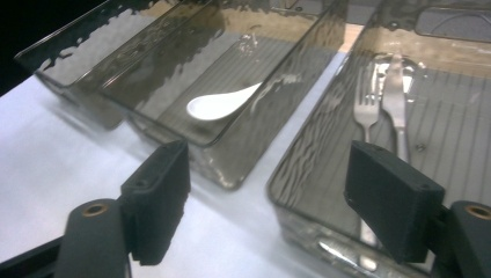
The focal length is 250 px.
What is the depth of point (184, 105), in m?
0.320
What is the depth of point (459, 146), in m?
0.218
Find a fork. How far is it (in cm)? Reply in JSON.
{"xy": [367, 103], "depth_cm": 26.5}
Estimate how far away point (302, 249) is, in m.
0.193
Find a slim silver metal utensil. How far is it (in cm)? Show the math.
Pixel: (394, 95)
Opposite edges: (382, 108), (404, 107)
Size in pixels = sqrt((404 - 382)^2 + (108 - 107)^2) = 22 px
Physical size: about 2.1 cm
Depth = focal length * physical size / size in pixels = 250 * 2.1 / 22 = 23.9 cm
